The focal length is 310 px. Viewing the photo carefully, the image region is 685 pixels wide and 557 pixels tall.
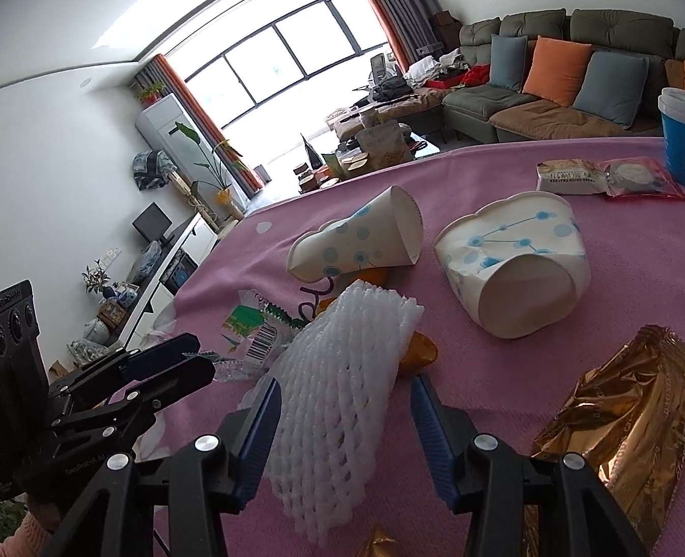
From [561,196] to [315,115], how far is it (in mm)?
5005

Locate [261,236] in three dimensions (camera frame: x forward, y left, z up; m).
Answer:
(0.395, 0.104, 0.055)

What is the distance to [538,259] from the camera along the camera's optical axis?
10.9 centimetres

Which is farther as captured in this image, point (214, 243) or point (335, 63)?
point (335, 63)

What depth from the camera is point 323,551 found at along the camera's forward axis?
9.8cm

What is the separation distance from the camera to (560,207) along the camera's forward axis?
137mm

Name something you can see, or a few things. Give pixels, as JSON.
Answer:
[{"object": "white foam fruit net", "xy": [342, 393]}, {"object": "clear green-printed wrapper", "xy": [256, 332]}]

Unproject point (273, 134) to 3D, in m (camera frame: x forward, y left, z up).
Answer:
(4.543, 1.089, 2.307)

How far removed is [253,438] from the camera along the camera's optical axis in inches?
3.18

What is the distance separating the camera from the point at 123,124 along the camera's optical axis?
2.55 metres

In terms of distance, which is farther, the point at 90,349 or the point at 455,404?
the point at 90,349

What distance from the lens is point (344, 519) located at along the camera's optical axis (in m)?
0.10

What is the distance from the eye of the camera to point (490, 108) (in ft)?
4.51

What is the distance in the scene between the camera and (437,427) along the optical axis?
0.08m

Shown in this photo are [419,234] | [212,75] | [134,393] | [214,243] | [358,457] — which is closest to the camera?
[358,457]

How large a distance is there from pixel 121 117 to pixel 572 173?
396.5 cm

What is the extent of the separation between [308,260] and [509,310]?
128mm

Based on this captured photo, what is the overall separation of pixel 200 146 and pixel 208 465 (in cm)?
364.2
